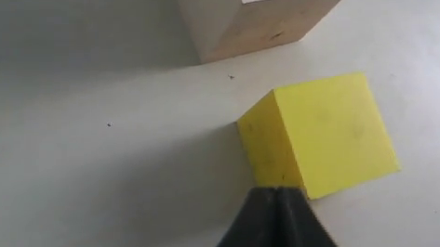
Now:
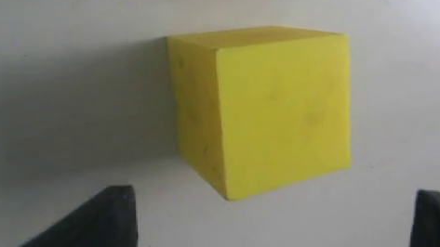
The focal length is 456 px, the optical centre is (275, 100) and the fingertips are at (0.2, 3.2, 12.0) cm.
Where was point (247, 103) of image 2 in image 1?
[305, 123]
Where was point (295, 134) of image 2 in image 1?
[347, 145]
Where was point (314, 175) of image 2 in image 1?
[374, 177]
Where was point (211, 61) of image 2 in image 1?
[271, 99]
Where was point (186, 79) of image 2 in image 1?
[256, 136]
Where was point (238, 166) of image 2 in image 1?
[311, 171]
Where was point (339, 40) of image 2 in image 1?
[358, 74]
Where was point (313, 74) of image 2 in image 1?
[347, 100]
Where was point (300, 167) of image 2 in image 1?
[360, 171]
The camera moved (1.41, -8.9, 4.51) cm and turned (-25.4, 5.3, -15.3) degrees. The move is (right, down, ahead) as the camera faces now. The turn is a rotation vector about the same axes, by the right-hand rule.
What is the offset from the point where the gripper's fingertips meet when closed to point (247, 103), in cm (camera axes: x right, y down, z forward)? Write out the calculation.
Same point in image 1: (305, 123)
Lens distortion: small
Without the rotation = (305, 123) rotated by (25.4, -5.3, 15.3) degrees = (284, -84)
Disparity in y = -84 - 103 = -187 px
Pixels from centre = -84 - 100 = -184 px
Depth = (focal length * move down - pixels from centre * move ahead) / disparity = (456 * (-8.9) - (-184) * 4.51) / (-187) = (-4058.4 - (-829.84)) / (-187) = -3228.56 / (-187) = 17.3 cm
Right of the camera = (x - centre x) * depth / focal length = (247 - 275) * 17.3 / 456 = -1.1 cm
Down from the camera = (y - centre y) * depth / focal length = (103 - 100) * 17.3 / 456 = 0.1 cm
Offset = (right, down, depth) - fingertips = (-1.1, 0.1, 17.3) - (0.2, 3.2, 12.0) = (-1.3, -3.1, 5.3) cm
Between the fingers? no
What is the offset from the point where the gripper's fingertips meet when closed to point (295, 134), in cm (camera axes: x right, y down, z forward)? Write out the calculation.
Same point in image 1: (347, 145)
Lens distortion: small
Without the rotation = (347, 145) rotated by (25.4, -5.3, 15.3) degrees = (320, -48)
Disparity in y = -48 - 134 = -182 px
Pixels from centre = -48 - 100 = -148 px
Depth = (focal length * move down - pixels from centre * move ahead) / disparity = (456 * (-8.9) - (-148) * 4.51) / (-182) = (-4058.4 - (-667.48)) / (-182) = -3390.92 / (-182) = 18.6 cm
Right of the camera = (x - centre x) * depth / focal length = (295 - 275) * 18.6 / 456 = 0.8 cm
Down from the camera = (y - centre y) * depth / focal length = (134 - 100) * 18.6 / 456 = 1.4 cm
Offset = (right, down, depth) - fingertips = (0.8, 1.4, 18.6) - (0.2, 3.2, 12.0) = (0.6, -1.8, 6.6) cm
Between the fingers? no
